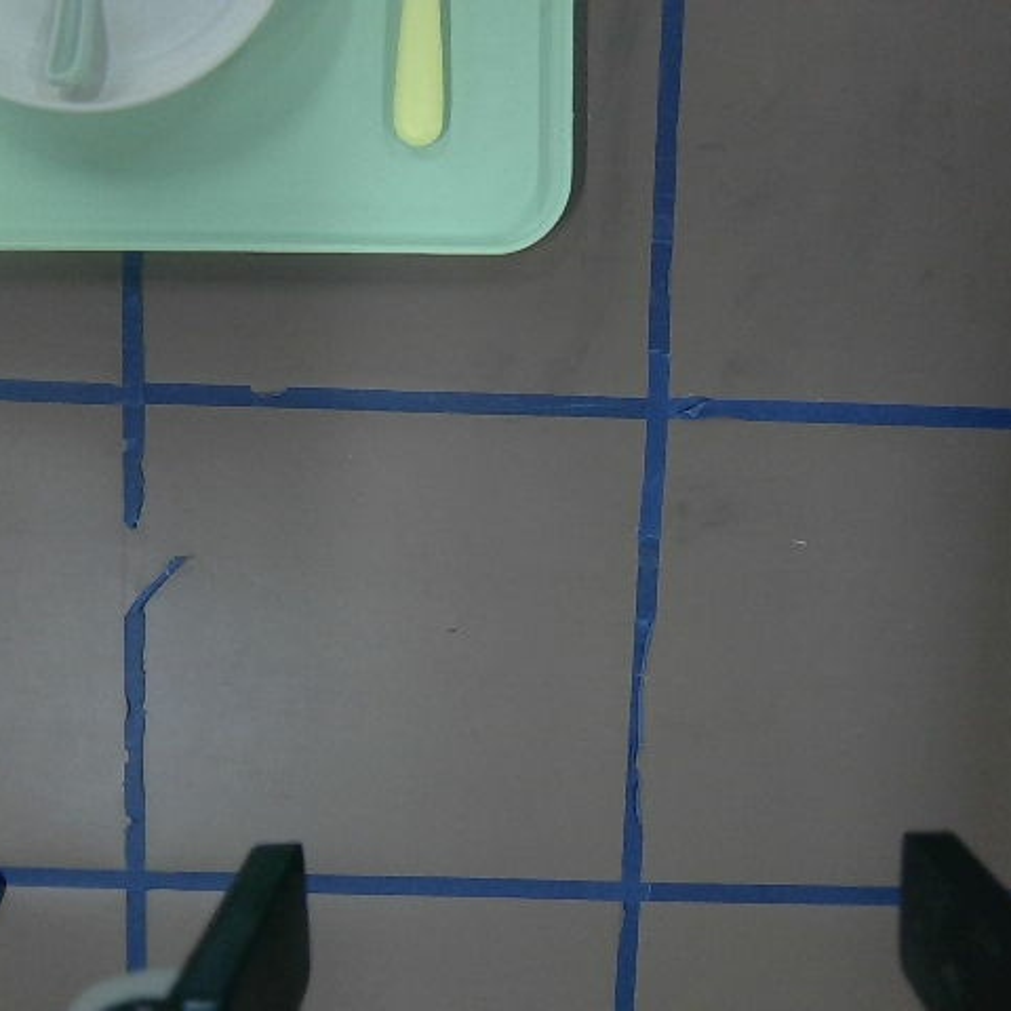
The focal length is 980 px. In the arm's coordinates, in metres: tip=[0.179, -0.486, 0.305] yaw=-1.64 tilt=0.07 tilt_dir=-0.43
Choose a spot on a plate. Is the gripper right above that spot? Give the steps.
Plate: at (152, 47)
Going straight down, the gripper lands at: (541, 601)
Offset right in the image ~ -0.168 m
Offset up in the image ~ 0.254 m
Image right, in the arm's axes = (cos(yaw), sin(yaw)) = (cos(-1.64), sin(-1.64)) = (-0.069, -0.998)
Image up, in the arm's axes = (-sin(yaw), cos(yaw)) = (0.998, -0.069)
Move = offset right * image right + offset up * image up = -0.168 * (-0.069, -0.998) + 0.254 * (0.998, -0.069) = (0.265, 0.150) m
New position = tip + move = (0.179, -0.486) + (0.265, 0.150) = (0.444, -0.336) m
Distance to move = sqrt(0.265**2 + 0.150**2) = 0.305 m
Lined up (within 0.02 m)? 0.305 >= 0.02, so no
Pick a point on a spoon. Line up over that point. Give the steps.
Spoon: at (420, 74)
Going straight down, the gripper lands at: (541, 601)
Offset right in the image ~ -0.050 m
Offset up in the image ~ 0.240 m
Image right, in the arm's axes = (cos(yaw), sin(yaw)) = (cos(-1.64), sin(-1.64)) = (-0.069, -0.998)
Image up, in the arm's axes = (-sin(yaw), cos(yaw)) = (0.998, -0.069)
Move = offset right * image right + offset up * image up = -0.050 * (-0.069, -0.998) + 0.240 * (0.998, -0.069) = (0.243, 0.033) m
New position = tip + move = (0.179, -0.486) + (0.243, 0.033) = (0.422, -0.453) m
Distance to move = sqrt(0.243**2 + 0.033**2) = 0.245 m
Lined up to begin with (within 0.02 m)? 0.245 >= 0.02, so no
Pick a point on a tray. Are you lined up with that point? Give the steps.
Tray: at (279, 156)
Going straight down, the gripper lands at: (541, 601)
Offset right in the image ~ -0.115 m
Offset up in the image ~ 0.207 m
Image right, in the arm's axes = (cos(yaw), sin(yaw)) = (cos(-1.64), sin(-1.64)) = (-0.069, -0.998)
Image up, in the arm's axes = (-sin(yaw), cos(yaw)) = (0.998, -0.069)
Move = offset right * image right + offset up * image up = -0.115 * (-0.069, -0.998) + 0.207 * (0.998, -0.069) = (0.215, 0.100) m
New position = tip + move = (0.179, -0.486) + (0.215, 0.100) = (0.394, -0.386) m
Distance to move = sqrt(0.215**2 + 0.100**2) = 0.237 m
Lined up (within 0.02 m)? 0.237 >= 0.02, so no
